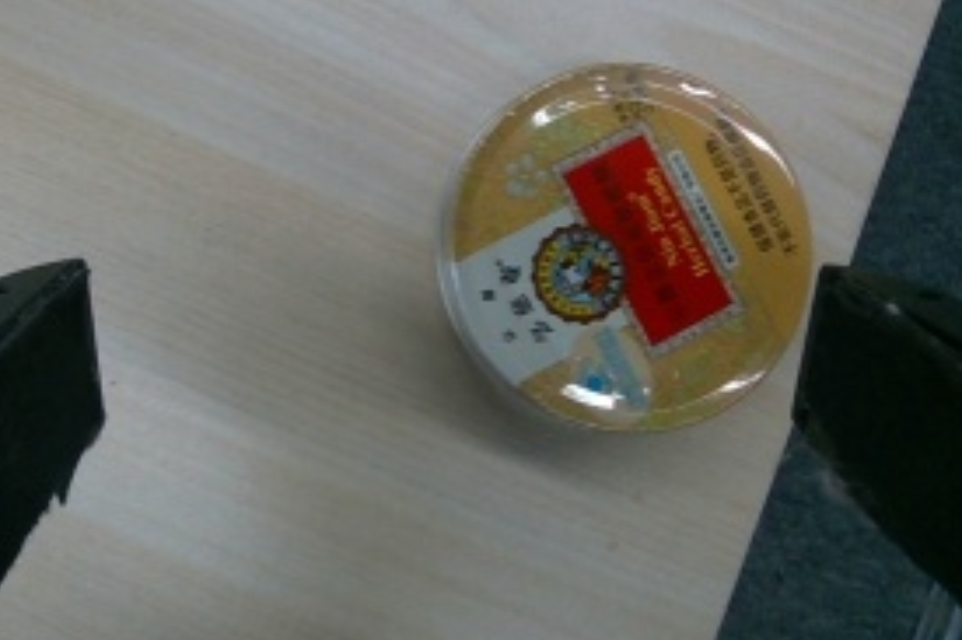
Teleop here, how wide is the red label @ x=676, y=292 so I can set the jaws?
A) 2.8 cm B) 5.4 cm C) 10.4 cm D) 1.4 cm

D)

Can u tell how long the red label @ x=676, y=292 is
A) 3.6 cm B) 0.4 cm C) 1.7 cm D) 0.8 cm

A)

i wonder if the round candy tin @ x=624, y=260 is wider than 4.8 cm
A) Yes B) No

A)

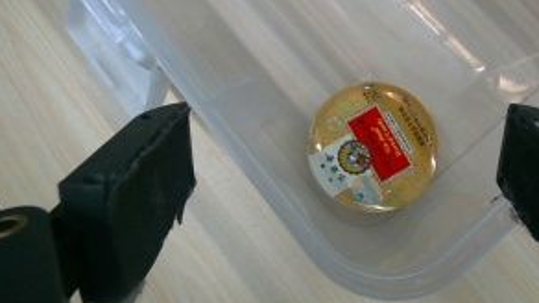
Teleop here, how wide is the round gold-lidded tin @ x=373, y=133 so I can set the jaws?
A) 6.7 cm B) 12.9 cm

A)

